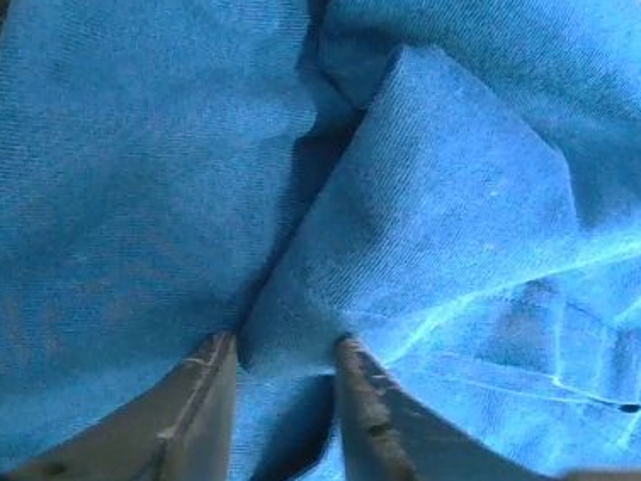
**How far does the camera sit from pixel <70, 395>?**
Around 12.7 centimeters.

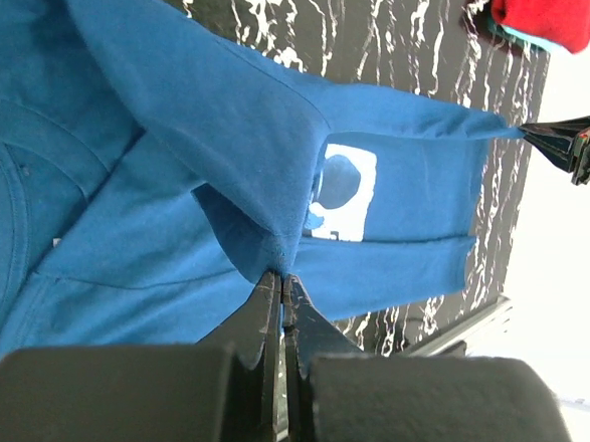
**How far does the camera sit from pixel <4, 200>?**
Around 22.8 centimeters.

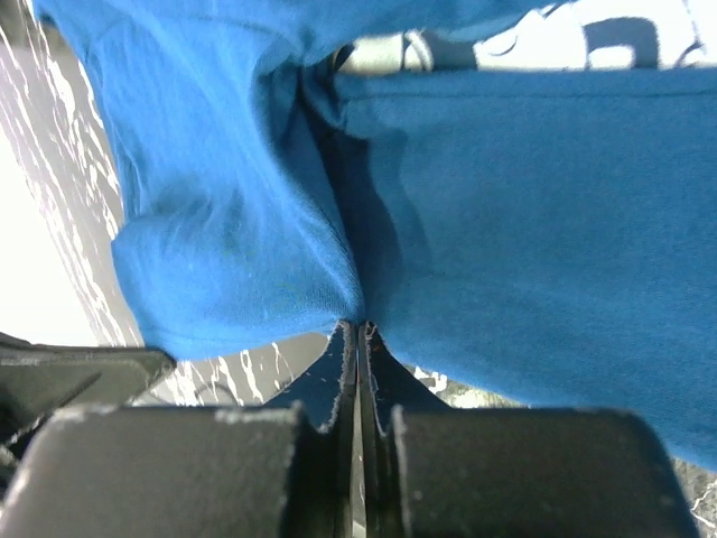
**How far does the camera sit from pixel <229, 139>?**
Around 18.7 centimeters.

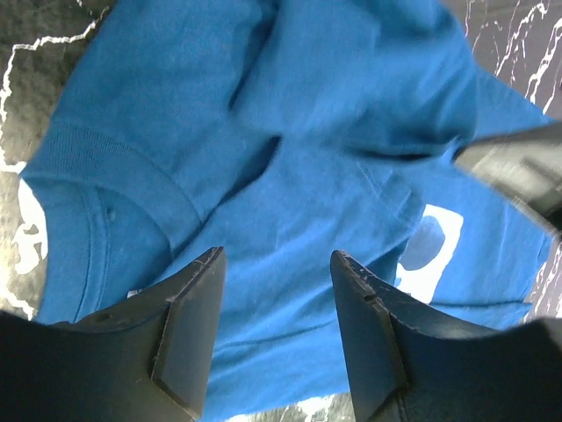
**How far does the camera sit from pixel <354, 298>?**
Around 11.0 centimeters.

